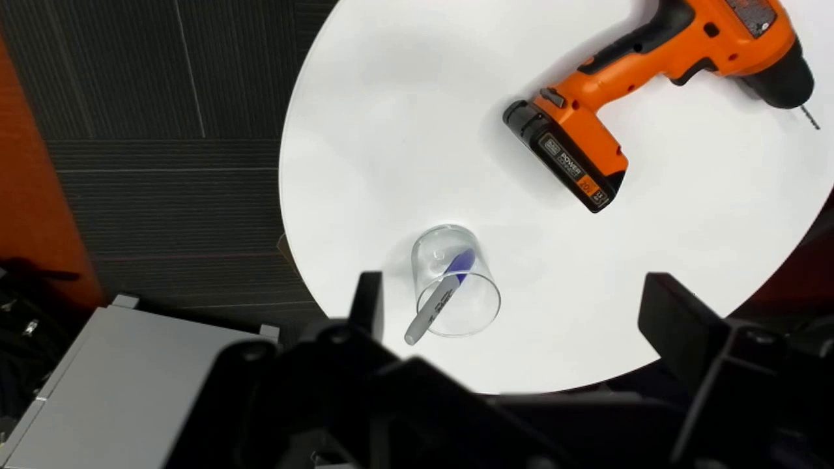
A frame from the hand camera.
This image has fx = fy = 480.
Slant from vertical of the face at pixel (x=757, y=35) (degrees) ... 75°
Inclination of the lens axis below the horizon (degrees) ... 56°
